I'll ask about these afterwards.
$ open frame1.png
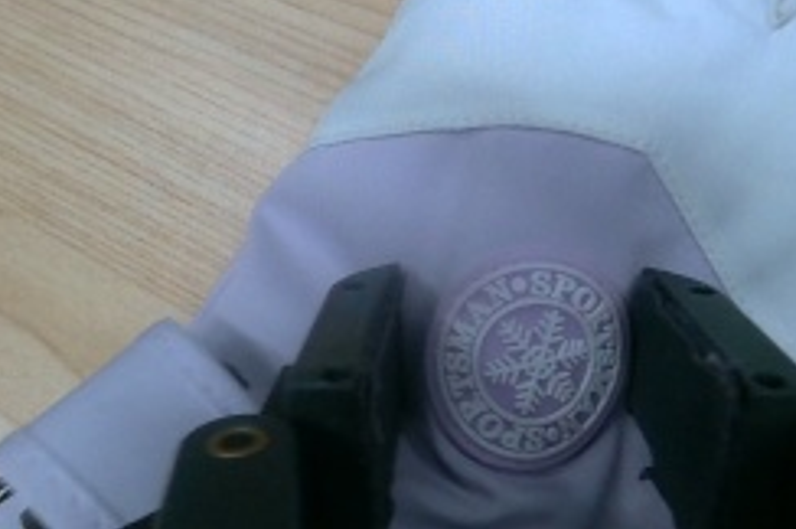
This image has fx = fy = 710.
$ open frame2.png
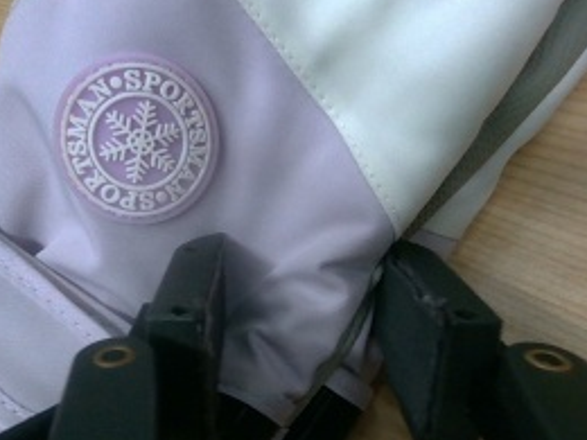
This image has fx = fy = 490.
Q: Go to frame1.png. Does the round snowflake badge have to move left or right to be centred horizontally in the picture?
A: left
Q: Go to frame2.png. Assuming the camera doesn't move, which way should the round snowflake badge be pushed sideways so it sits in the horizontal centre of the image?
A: right
